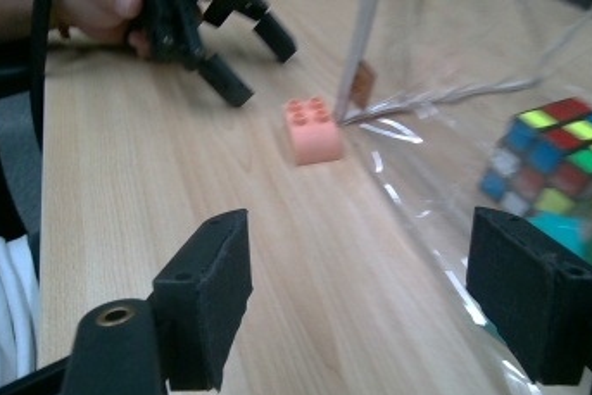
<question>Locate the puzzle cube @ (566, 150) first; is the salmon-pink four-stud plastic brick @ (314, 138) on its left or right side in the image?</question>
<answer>left</answer>
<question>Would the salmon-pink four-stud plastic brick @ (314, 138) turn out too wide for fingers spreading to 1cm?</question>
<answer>yes</answer>
